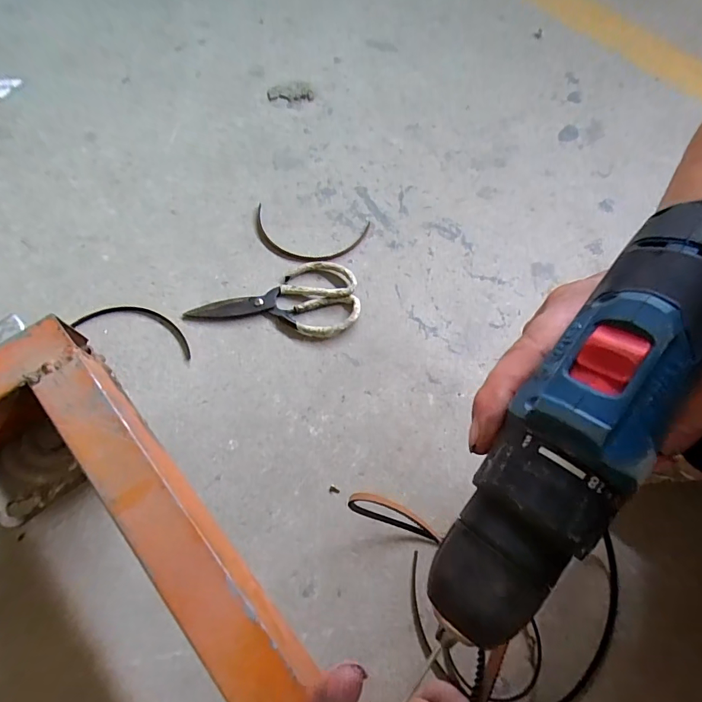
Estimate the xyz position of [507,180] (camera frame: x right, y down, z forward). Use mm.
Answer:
(224, -244, 612)

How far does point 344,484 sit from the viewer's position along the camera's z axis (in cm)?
44.4

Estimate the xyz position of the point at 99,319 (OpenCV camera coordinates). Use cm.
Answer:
(-29.3, -3.6, 49.9)

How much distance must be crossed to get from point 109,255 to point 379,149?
1.289 feet

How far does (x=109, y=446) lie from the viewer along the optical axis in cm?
26.7

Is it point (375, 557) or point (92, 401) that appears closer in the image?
point (92, 401)

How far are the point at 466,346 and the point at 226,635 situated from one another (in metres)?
0.380

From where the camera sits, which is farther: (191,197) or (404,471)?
(191,197)

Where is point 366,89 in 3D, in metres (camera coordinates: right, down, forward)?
(0.024, -0.405, 0.662)

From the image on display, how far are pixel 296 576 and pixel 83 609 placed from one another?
7.60 inches

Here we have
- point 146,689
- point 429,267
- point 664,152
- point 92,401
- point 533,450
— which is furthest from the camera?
point 664,152

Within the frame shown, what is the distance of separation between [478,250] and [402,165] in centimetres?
16.5

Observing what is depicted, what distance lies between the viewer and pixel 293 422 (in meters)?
0.465

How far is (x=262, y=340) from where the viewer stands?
0.500m

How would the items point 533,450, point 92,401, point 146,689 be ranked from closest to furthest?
1. point 533,450
2. point 92,401
3. point 146,689

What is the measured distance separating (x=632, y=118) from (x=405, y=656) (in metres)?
0.790

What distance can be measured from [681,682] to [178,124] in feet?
2.881

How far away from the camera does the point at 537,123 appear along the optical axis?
64.9 cm

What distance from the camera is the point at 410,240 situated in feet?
1.852

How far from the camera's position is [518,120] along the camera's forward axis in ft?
2.124

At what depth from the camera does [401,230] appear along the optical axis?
56.9 cm

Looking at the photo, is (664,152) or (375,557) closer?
(375,557)

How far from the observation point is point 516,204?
59.7 centimetres
